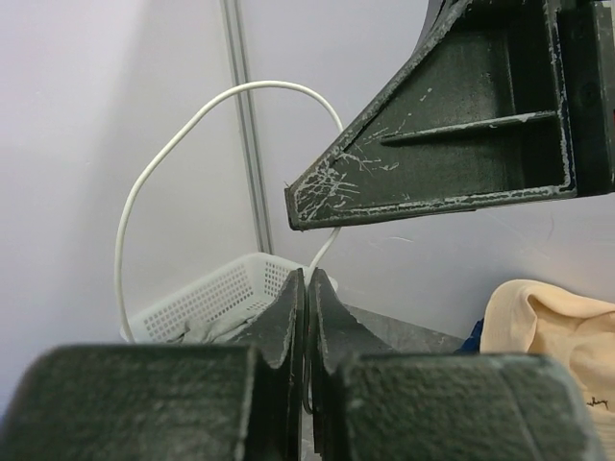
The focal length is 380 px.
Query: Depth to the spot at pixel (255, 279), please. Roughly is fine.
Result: About 89 cm
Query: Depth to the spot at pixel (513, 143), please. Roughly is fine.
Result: About 12 cm
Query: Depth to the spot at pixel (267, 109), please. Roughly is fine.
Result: About 82 cm
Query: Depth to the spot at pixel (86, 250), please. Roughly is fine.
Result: About 61 cm
